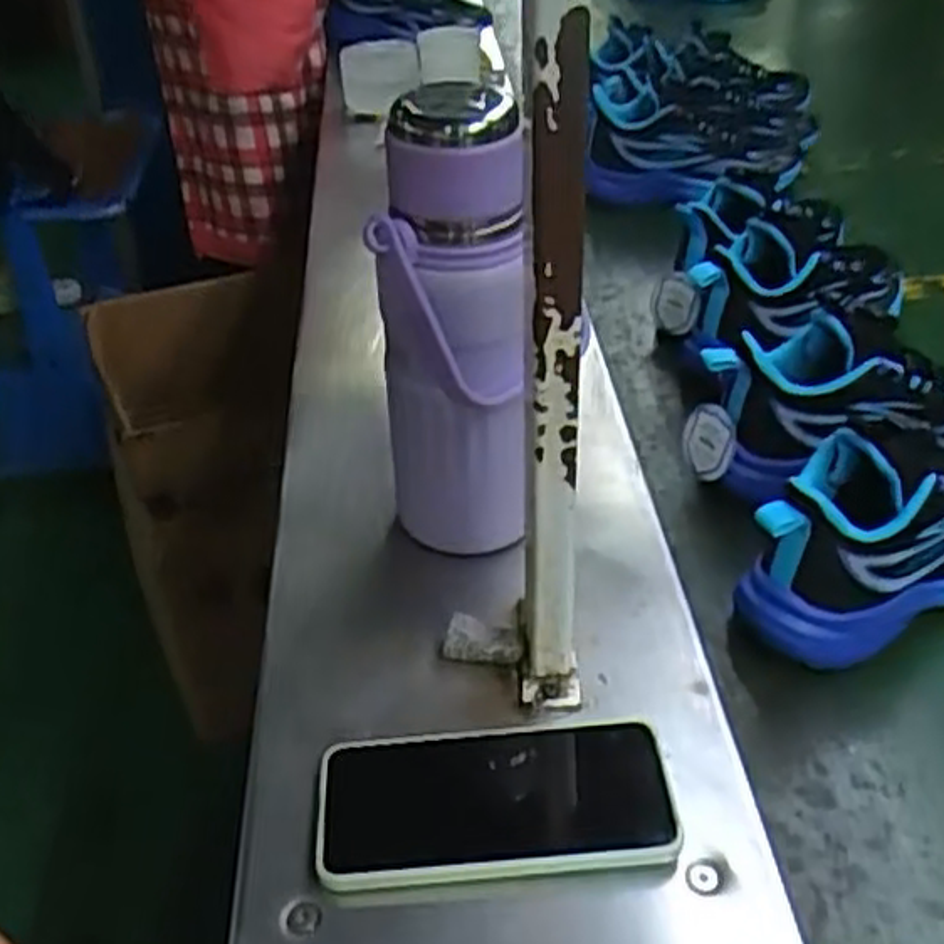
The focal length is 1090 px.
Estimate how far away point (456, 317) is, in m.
0.556
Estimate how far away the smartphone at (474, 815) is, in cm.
50.8
